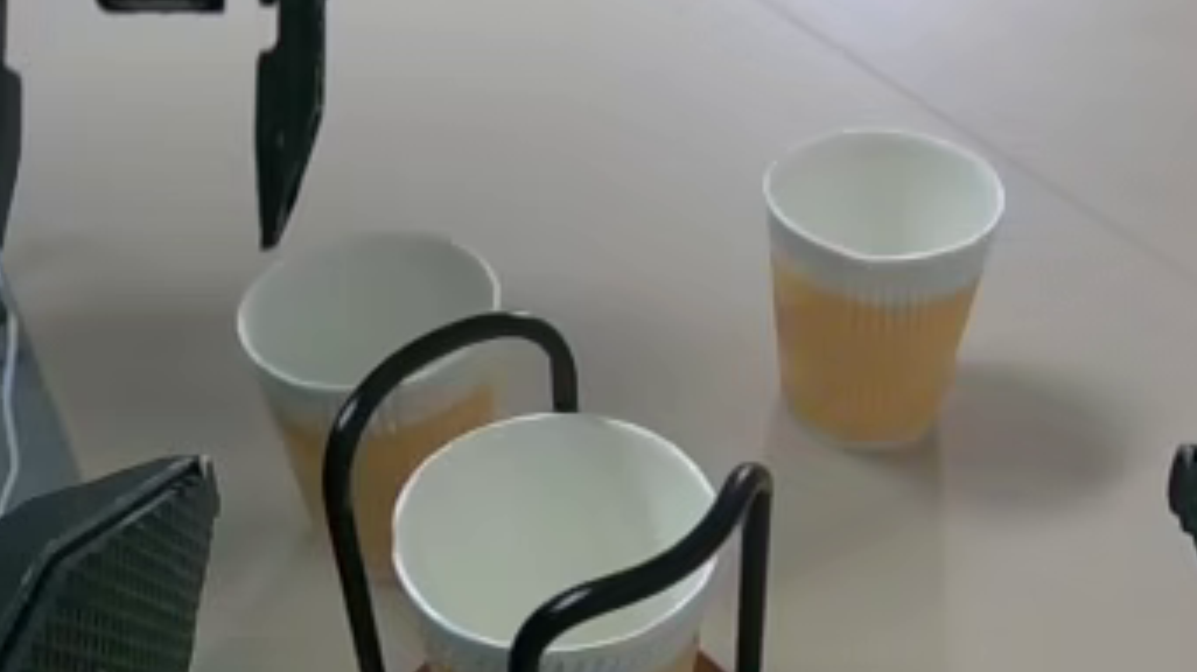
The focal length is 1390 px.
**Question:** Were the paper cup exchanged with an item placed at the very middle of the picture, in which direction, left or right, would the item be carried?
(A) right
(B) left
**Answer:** (A)

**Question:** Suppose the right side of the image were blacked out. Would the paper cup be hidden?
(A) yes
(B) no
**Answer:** (A)

